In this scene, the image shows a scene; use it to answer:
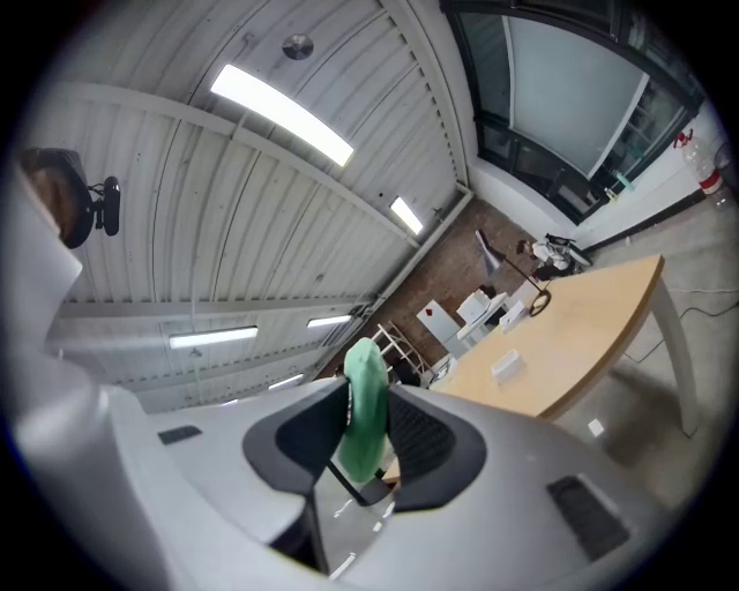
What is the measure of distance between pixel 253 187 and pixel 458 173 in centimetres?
386.8

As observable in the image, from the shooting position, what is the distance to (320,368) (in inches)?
230.72

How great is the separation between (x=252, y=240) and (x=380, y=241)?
7.588ft

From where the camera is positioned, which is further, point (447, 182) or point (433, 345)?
point (433, 345)

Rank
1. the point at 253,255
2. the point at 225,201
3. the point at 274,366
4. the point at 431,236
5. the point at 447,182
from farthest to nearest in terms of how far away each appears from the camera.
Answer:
the point at 274,366 → the point at 431,236 → the point at 447,182 → the point at 253,255 → the point at 225,201

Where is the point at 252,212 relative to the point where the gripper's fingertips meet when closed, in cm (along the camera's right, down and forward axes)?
(-119.8, -89.3, 139.1)

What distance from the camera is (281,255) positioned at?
7.053 ft

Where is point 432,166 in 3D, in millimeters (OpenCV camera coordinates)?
(1123, -2265, 2574)

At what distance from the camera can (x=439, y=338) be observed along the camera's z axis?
3.554m

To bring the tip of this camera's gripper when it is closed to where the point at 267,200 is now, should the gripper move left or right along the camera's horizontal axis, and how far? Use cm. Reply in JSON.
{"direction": "left", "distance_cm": 104.0}

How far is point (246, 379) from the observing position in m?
3.933

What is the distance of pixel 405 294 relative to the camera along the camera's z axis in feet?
15.308

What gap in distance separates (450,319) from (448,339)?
451mm

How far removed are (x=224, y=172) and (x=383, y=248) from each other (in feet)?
9.960

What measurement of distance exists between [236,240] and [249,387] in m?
5.042

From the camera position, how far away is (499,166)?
2.351 metres

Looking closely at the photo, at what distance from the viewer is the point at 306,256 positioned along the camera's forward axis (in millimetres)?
2463

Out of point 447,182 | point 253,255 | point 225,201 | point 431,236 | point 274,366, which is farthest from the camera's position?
point 274,366

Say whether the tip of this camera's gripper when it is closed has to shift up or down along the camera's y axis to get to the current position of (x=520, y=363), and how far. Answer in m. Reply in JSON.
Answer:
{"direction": "down", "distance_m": 0.175}

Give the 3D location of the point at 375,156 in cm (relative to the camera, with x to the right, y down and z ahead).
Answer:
(8.5, -175.1, 186.1)

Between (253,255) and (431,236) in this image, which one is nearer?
(253,255)

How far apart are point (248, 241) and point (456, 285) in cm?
419.2

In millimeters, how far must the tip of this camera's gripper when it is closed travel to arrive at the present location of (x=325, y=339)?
5241

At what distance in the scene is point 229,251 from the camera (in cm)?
160.1

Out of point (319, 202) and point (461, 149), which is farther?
point (461, 149)

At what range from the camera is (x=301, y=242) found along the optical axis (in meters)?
2.228

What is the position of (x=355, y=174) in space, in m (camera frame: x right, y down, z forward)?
(-0.176, -1.497, 1.919)
